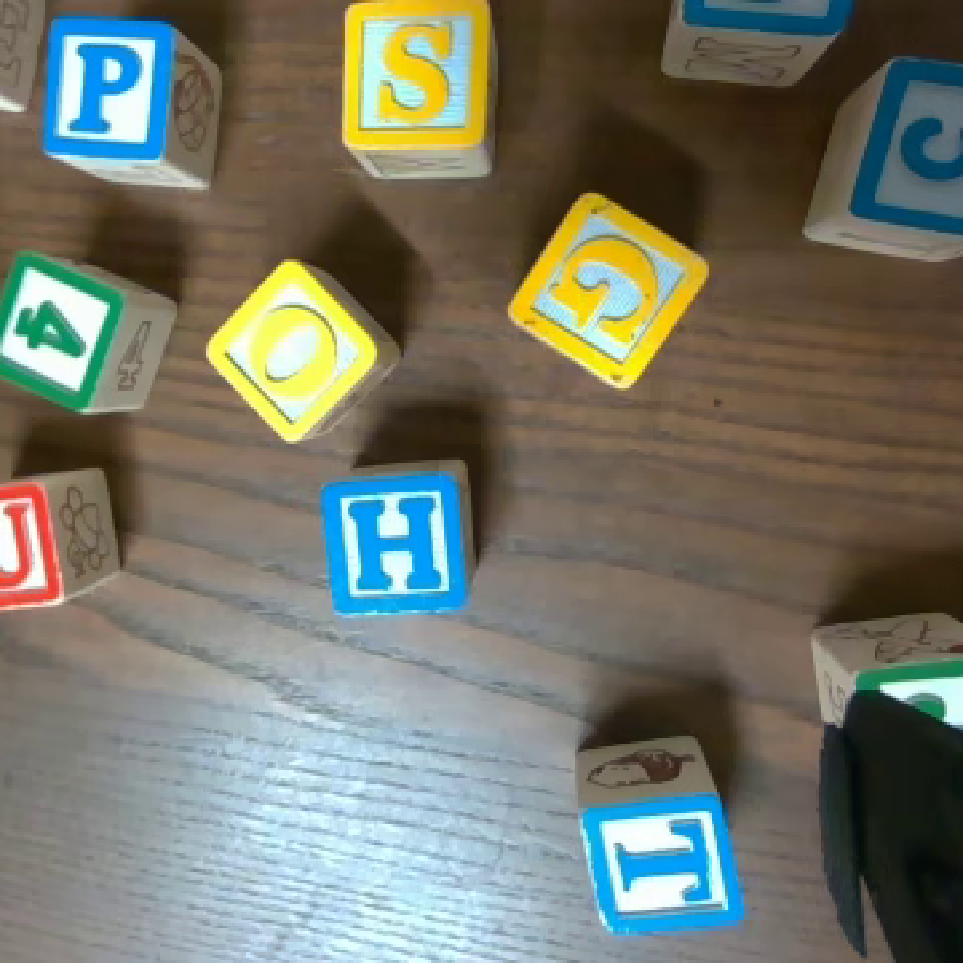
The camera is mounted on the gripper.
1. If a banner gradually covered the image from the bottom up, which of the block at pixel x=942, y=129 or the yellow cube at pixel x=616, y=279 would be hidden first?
the yellow cube
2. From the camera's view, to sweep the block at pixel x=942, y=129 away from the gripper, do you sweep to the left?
no
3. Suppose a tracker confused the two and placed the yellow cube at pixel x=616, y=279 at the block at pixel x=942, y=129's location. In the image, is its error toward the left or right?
right
